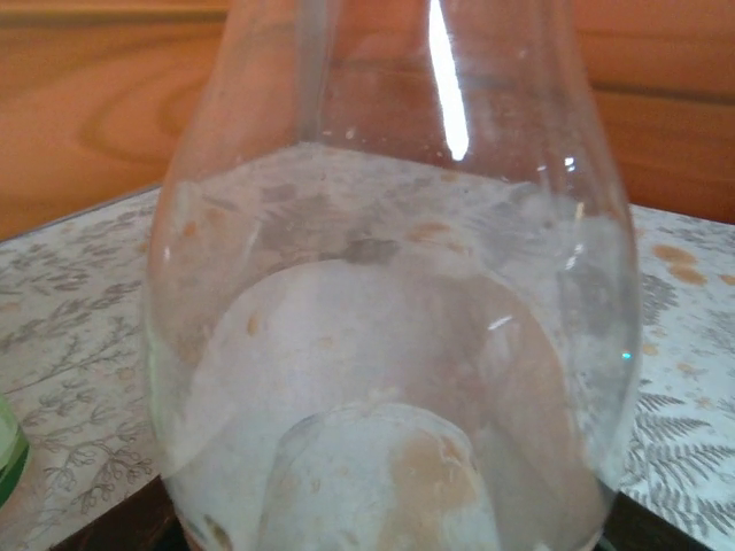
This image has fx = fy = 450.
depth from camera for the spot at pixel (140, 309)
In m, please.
Approximately 0.337 metres.

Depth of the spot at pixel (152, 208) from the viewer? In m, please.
The spot at pixel (152, 208) sits about 0.496 metres away.

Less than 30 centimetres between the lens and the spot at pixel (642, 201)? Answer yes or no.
no

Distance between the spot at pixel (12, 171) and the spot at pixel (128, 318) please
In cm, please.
My estimate is 26.3 centimetres.

